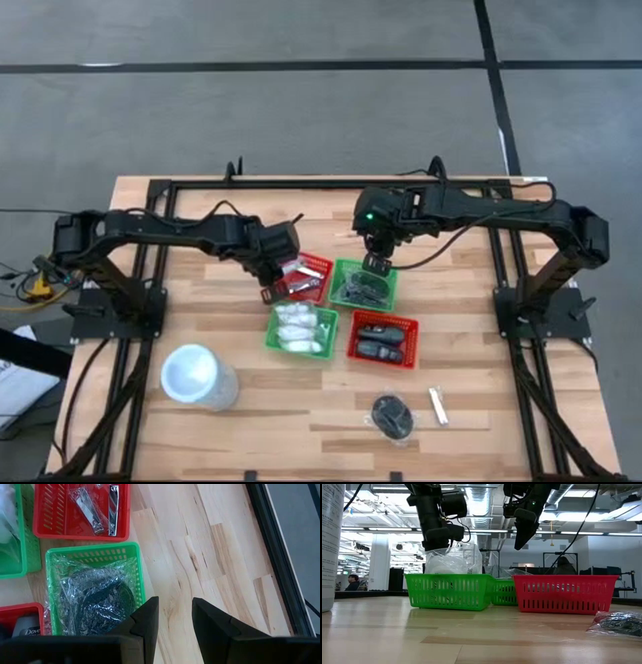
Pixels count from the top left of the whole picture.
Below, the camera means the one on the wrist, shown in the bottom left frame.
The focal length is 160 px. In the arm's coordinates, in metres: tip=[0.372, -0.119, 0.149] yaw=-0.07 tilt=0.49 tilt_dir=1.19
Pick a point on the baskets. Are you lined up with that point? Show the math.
Baskets: at (102, 591)
Going straight down, the gripper lands at: (151, 595)
Offset right in the picture ≈ -0.067 m
Offset up in the picture ≈ 0.006 m
Picture right, in the arm's axes = (cos(yaw), sin(yaw)) = (cos(-0.07), sin(-0.07)) = (0.998, -0.070)
Picture up, in the arm's axes = (-sin(yaw), cos(yaw)) = (0.070, 0.998)
Move = offset right · picture right + offset up · picture up = -0.067 · (0.998, -0.070) + 0.006 · (0.070, 0.998) = (-0.066, 0.011) m
New position = tip + move = (0.372, -0.119) + (-0.066, 0.011) = (0.306, -0.108) m
Distance to move = √((-0.066)² + 0.011²) = 0.067 m
Lined up (within 0.02 m)? 0.067 ≥ 0.02, so no
